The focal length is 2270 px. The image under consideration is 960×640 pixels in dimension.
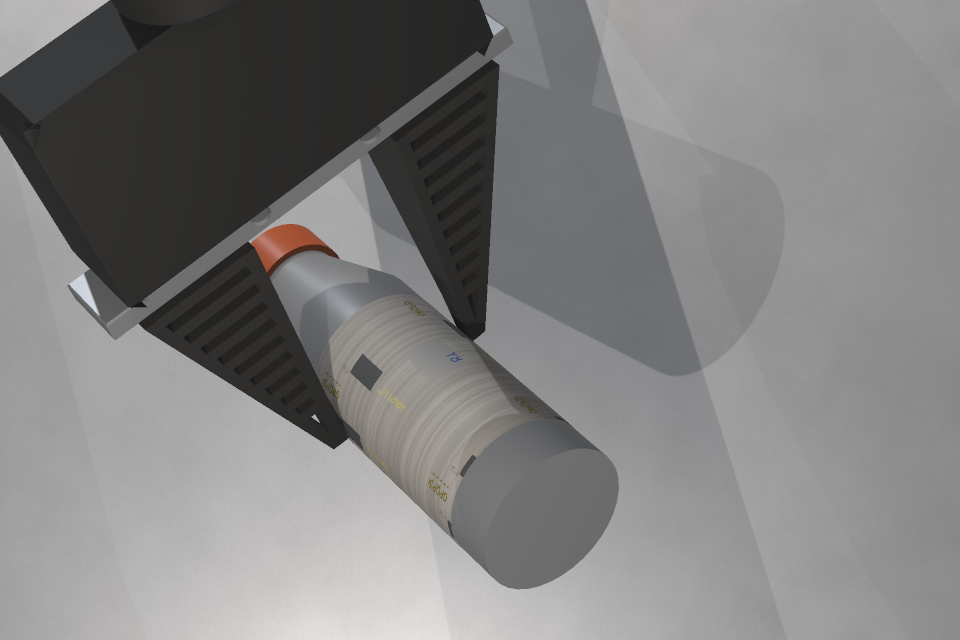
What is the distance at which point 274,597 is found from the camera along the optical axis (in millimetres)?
832

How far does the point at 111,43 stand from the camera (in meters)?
0.51

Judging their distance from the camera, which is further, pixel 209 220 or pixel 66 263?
pixel 66 263

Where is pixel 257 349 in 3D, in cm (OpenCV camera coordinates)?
(-5.6, 0.7, 57.4)

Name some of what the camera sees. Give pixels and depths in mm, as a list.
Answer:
- bottle (443,415): 588 mm

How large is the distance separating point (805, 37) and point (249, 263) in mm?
368

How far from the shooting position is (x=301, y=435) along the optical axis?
33.09 inches

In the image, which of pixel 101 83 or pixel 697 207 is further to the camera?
pixel 697 207

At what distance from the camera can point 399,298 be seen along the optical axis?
0.62 m

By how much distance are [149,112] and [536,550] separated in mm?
157

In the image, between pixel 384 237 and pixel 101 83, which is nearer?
pixel 101 83

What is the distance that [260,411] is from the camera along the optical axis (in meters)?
0.84

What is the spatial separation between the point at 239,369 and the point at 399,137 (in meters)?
0.07

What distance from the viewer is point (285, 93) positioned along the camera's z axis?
53.1cm

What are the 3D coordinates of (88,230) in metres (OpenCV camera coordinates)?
(-0.089, -0.020, 0.517)

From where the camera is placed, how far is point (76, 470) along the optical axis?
0.84m

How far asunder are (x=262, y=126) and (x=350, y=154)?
1.31 inches

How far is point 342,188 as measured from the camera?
0.85 meters
